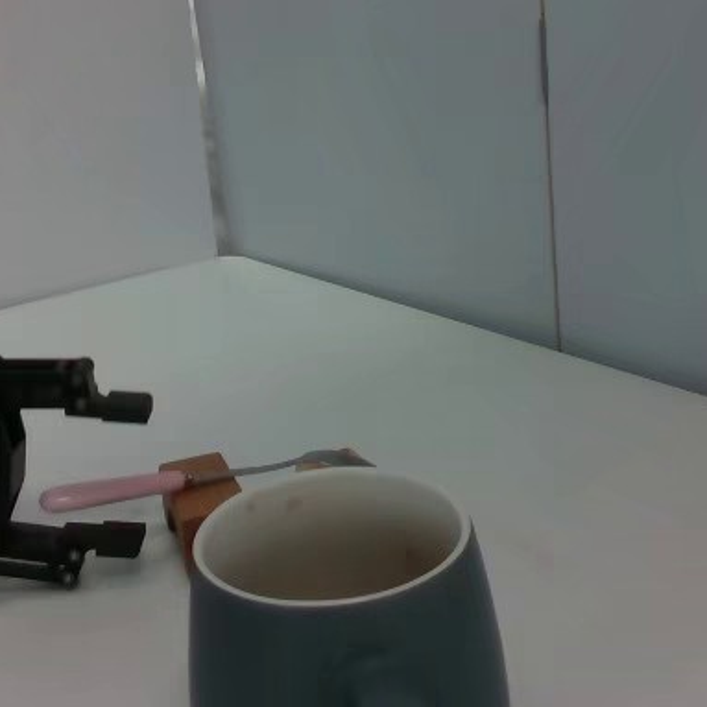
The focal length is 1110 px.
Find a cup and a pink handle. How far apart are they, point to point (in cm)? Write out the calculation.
Cup: pixel (311, 586), depth ≈ 33.2 cm
Pink handle: pixel (78, 495), depth ≈ 47.7 cm
Difference across the image ≈ 10.1 cm
Depth difference = 47.7 − 33.2 = 14.5 cm
Straight-line distance = √(difference across the image² + depth difference²) = √(10.1² + 14.5²) = 17.7 cm
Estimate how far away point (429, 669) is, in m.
0.27
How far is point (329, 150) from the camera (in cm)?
86.5
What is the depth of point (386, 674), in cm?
26.8
